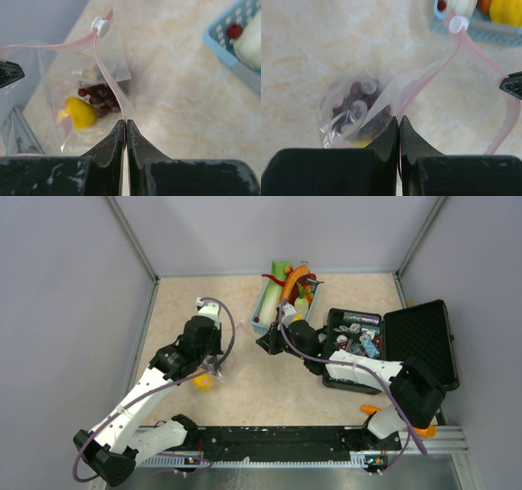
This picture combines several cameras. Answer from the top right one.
The separation between the fingertips and the yellow fruit located at (513, 9) measures 303 mm.
Measured sideways from the fingers, the position of the pinkish-red zipper located at (447, 63) is 99 mm right.
From the lens, the pinkish-red zipper located at (447, 63) is about 375 mm away.
